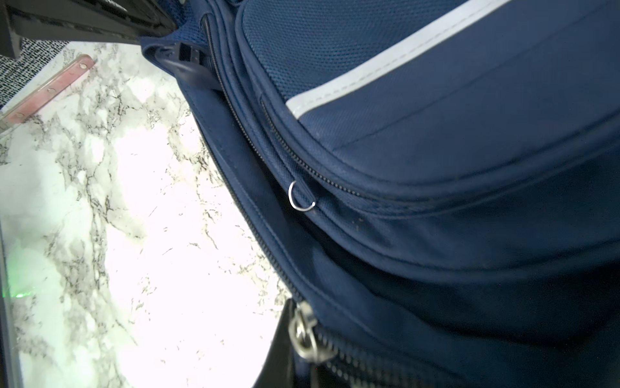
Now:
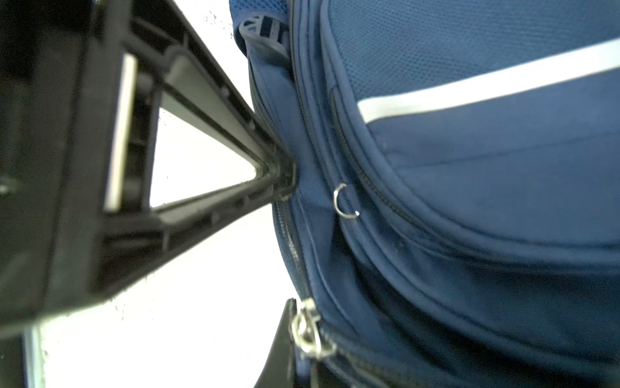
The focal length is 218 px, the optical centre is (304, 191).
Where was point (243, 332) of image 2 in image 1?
[163, 292]
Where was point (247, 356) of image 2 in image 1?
[165, 309]
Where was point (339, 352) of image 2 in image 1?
moved
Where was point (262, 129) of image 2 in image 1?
moved
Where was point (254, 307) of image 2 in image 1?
[171, 271]
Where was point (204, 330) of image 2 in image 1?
[134, 296]
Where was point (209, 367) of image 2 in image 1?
[137, 323]
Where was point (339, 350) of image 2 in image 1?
moved
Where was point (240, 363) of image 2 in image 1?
[160, 316]
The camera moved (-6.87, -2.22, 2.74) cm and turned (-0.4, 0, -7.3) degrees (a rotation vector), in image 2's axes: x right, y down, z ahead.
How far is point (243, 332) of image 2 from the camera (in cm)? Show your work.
In image 1: (163, 292)
Lens distortion: small, but non-square pixels can throw off triangulation
Estimated depth ≈ 11.8 cm
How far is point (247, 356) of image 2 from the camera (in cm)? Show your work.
In image 1: (165, 309)
Lens distortion: small, but non-square pixels can throw off triangulation
Estimated depth ≈ 11.4 cm
